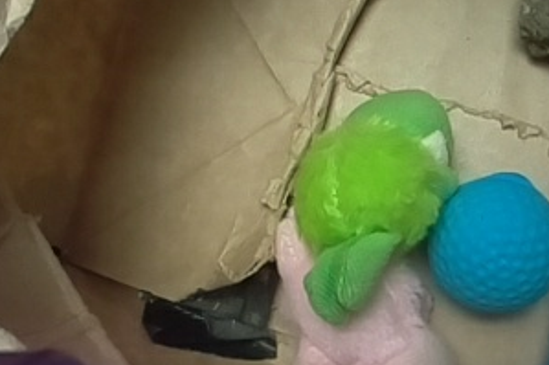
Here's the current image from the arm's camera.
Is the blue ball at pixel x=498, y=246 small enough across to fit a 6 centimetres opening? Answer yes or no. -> Yes.
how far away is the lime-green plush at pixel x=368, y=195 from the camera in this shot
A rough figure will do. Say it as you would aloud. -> Sixteen centimetres.
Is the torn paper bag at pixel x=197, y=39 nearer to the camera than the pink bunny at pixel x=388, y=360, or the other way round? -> The pink bunny.
